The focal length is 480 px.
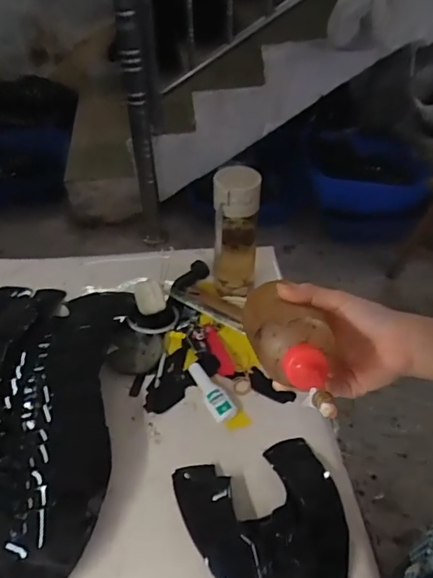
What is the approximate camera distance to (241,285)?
0.77 meters

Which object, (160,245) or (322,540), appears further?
(160,245)

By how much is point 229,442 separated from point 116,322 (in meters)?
0.26

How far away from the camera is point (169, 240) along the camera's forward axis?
6.303 feet

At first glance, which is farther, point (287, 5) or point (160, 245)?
point (160, 245)

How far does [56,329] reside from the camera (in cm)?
69.8

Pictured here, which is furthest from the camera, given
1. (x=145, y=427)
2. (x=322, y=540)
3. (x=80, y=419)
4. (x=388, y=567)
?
(x=388, y=567)

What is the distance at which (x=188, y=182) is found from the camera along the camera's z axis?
182.7cm

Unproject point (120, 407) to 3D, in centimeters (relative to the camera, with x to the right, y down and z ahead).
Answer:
(-12.9, 15.9, 64.3)

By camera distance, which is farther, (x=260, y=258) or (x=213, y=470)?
(x=260, y=258)

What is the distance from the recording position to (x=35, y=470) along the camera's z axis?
20.57 inches

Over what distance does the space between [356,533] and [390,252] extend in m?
1.32

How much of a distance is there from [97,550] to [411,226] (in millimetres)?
1460

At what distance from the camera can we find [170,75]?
2.16m

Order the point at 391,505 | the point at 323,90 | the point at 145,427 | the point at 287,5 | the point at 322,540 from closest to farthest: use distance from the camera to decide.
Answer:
the point at 322,540 < the point at 145,427 < the point at 391,505 < the point at 287,5 < the point at 323,90

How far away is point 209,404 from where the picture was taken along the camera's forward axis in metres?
0.64

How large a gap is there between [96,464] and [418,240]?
142.0 centimetres

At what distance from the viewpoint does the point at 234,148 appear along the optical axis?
176.8 cm

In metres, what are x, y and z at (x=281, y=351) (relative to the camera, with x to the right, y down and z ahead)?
(0.046, 0.044, 0.336)

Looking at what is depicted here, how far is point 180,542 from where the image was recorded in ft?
1.70

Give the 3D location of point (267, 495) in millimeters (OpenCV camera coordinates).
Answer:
(58, 234, 541)

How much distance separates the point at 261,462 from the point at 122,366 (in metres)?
0.24

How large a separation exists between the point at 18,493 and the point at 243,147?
58.93 inches
